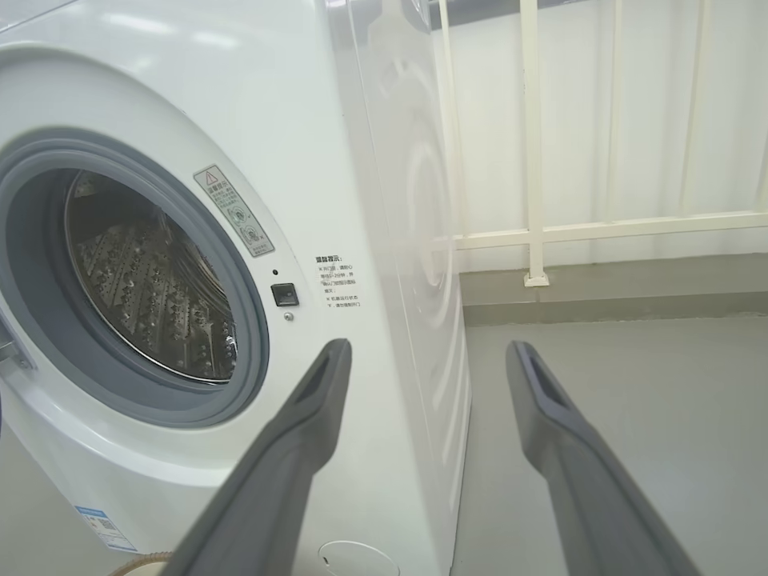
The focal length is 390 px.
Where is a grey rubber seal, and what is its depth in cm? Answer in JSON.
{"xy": [138, 389], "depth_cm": 50.8}
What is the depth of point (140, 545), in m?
0.623
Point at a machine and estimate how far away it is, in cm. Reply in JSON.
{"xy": [178, 197], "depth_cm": 33.5}
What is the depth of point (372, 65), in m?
0.309
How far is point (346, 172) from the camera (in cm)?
28.2
